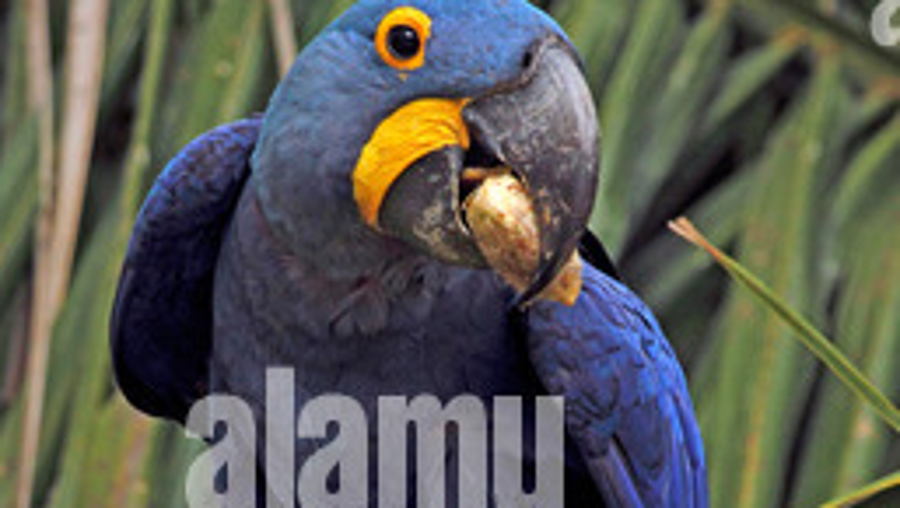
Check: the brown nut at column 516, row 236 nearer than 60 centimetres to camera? nope
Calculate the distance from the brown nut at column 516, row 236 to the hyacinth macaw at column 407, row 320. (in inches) Around 4.7 inches.
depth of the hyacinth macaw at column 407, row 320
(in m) I'd say 1.359 metres.
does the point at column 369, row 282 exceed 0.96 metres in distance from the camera yep
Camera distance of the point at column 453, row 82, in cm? It's 127.2 centimetres away.
